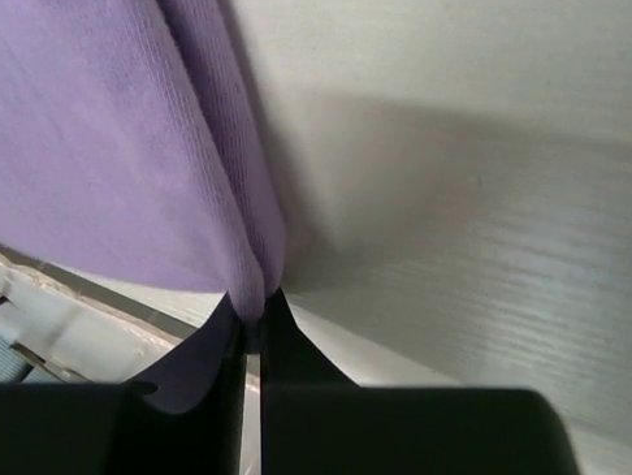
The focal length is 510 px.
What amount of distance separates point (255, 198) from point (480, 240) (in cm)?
4.6

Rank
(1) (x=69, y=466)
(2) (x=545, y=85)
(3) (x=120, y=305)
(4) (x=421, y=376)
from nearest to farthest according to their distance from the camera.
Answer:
(1) (x=69, y=466)
(2) (x=545, y=85)
(4) (x=421, y=376)
(3) (x=120, y=305)

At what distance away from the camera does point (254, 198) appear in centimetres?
10.8

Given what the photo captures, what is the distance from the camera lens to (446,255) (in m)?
0.101

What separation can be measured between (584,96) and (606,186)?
0.049 feet

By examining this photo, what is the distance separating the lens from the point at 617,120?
0.212ft

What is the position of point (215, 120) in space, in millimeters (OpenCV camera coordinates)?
(-19, -22, 96)

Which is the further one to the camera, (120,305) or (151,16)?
(120,305)

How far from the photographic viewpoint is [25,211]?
186 mm

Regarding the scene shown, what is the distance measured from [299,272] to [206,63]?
65 mm

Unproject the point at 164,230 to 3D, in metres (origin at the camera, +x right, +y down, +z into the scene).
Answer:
(-0.042, -0.002, 0.139)

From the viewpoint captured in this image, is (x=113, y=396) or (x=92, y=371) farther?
(x=92, y=371)

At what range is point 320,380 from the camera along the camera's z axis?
80mm

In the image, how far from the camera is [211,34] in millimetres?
82

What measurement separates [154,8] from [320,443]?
0.249 ft

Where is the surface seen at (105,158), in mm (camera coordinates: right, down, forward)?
(-53, -20, 126)

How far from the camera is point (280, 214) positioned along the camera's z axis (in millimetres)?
116

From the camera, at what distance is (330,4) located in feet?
0.230

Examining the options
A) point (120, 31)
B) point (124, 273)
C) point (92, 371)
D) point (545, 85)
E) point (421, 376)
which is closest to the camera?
point (545, 85)

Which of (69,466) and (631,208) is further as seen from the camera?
(631,208)

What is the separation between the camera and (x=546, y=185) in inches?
3.04

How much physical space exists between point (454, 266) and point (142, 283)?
0.115 metres

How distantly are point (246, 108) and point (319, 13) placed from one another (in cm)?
2.6
